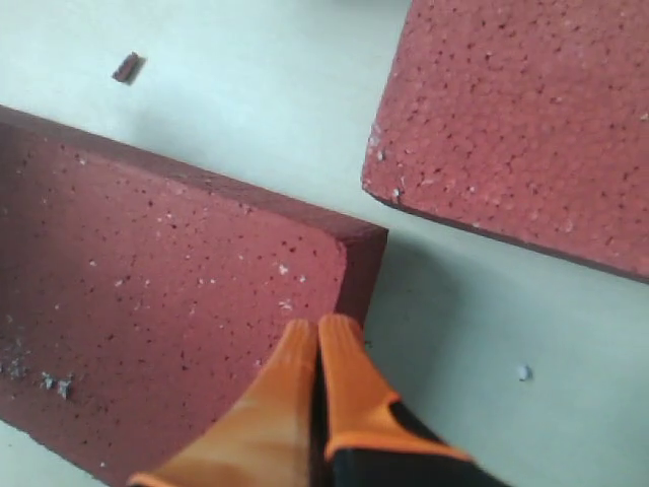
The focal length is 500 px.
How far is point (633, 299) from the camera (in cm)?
18.6
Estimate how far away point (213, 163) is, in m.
0.24
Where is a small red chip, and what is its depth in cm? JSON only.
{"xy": [126, 66], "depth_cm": 26.4}
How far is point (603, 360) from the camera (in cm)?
18.8
